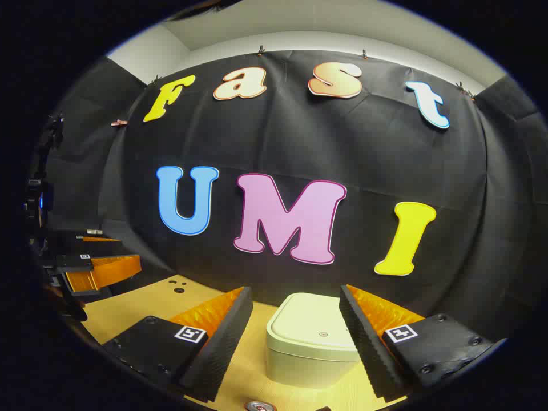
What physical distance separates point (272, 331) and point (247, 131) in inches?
24.48

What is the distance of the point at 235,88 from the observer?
1.890 ft

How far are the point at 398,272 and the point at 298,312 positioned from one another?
40.8 centimetres

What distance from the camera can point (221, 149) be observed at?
60.8cm

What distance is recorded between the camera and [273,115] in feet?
1.807

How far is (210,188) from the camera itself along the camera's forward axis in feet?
2.076

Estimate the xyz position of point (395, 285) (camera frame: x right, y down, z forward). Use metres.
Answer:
(0.426, 0.325, 0.498)

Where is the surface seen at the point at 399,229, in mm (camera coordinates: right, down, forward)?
(378, 82, 468)

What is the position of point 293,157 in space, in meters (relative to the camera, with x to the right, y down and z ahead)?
(0.057, -0.166, 0.545)

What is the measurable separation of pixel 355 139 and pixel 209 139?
0.499 m

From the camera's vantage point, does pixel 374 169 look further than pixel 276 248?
No

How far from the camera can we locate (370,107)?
0.465 metres

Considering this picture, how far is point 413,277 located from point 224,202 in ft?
2.414

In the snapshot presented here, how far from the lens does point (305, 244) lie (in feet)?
1.853

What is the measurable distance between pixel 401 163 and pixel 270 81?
0.558 m

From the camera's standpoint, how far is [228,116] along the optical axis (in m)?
0.590

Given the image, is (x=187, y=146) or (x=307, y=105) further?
(x=187, y=146)

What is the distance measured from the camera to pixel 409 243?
46.0 centimetres

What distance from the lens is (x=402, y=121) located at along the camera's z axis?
44.0 cm

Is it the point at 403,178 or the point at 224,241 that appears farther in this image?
the point at 224,241

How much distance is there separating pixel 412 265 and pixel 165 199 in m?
0.983
